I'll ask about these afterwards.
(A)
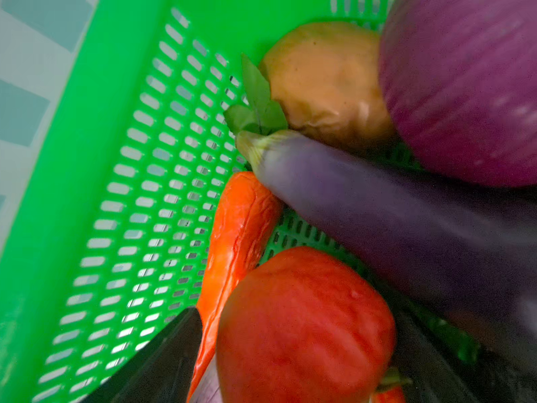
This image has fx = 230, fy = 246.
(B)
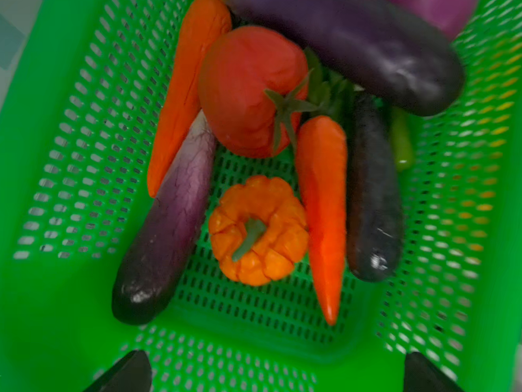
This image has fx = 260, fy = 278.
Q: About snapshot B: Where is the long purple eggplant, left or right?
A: Left
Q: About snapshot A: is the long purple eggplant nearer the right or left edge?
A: Right
